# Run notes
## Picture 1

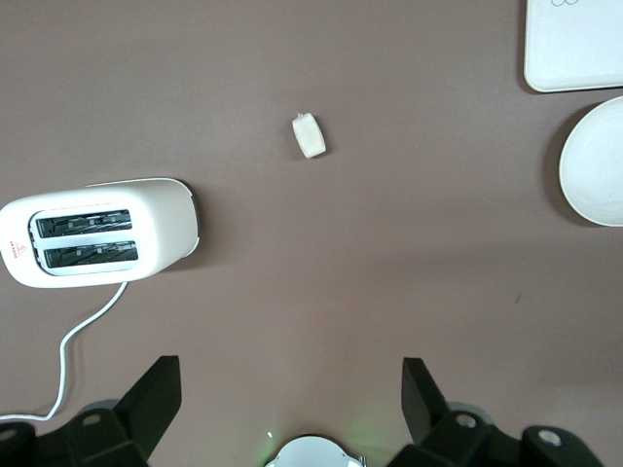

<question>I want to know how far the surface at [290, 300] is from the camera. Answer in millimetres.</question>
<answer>664mm</answer>
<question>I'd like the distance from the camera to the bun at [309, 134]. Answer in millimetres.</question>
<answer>579mm</answer>
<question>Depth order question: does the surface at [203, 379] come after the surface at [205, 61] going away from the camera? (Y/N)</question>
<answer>Y</answer>
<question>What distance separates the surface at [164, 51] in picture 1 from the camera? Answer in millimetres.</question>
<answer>591mm</answer>
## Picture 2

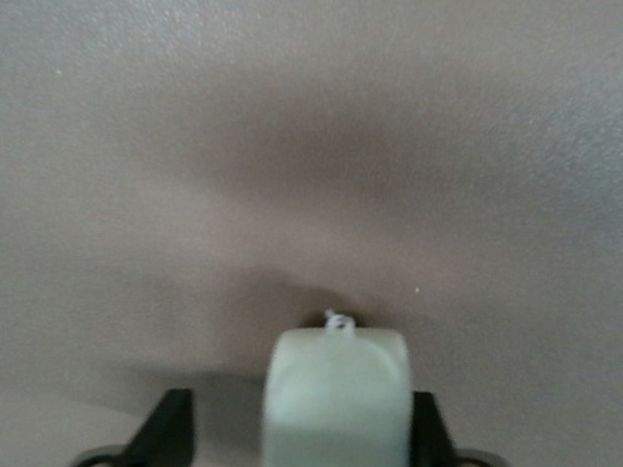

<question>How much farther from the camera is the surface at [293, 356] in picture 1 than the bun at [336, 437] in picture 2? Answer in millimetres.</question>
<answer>555mm</answer>
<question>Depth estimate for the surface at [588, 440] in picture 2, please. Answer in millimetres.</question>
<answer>172mm</answer>
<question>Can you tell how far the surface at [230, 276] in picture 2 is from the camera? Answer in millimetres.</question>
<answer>156mm</answer>
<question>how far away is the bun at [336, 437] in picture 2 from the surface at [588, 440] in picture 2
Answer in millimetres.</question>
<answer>95mm</answer>
